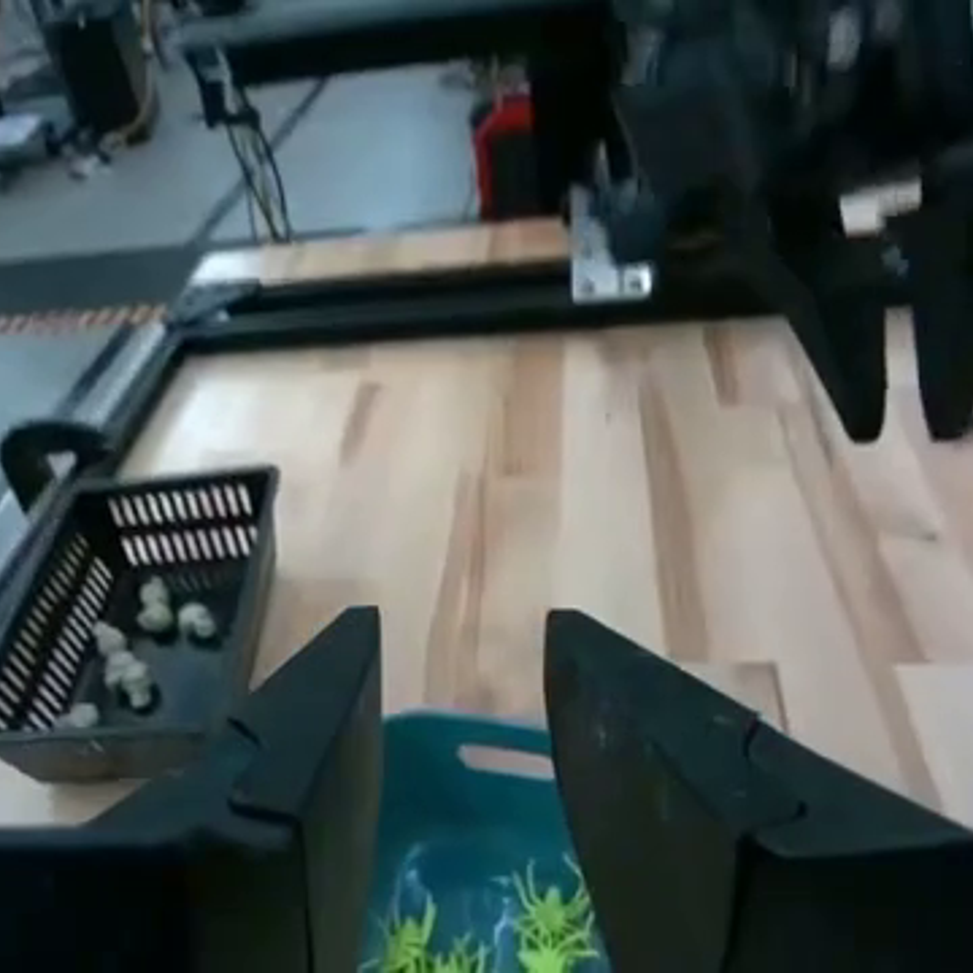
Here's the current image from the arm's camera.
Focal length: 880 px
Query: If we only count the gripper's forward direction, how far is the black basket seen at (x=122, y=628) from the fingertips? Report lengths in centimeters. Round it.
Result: 29
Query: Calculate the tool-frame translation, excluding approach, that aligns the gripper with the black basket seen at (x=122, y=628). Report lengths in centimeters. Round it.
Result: 14 left / 15 down
